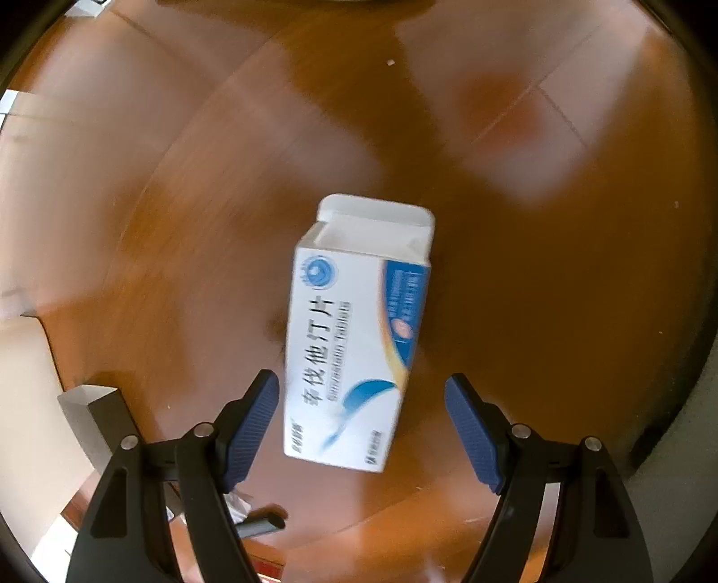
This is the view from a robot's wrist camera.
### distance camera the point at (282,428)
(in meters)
0.128 meters

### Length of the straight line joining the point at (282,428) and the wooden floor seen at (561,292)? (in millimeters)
154 millimeters

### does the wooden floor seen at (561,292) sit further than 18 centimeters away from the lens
No

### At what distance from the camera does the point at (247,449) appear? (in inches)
3.0 inches

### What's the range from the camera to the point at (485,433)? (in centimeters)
7.2 centimeters

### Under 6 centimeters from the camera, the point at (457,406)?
No

